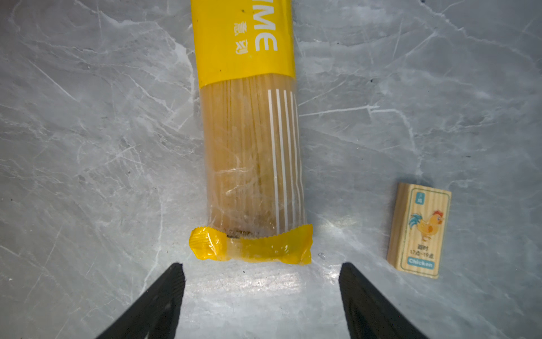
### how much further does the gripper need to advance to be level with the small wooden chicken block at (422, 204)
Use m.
about 0.048 metres

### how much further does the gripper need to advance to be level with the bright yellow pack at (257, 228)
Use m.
about 0.030 metres

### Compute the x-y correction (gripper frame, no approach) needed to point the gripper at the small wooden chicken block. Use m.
right 0.117 metres; up 0.001 metres

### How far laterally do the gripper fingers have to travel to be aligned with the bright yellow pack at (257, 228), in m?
left 0.004 metres

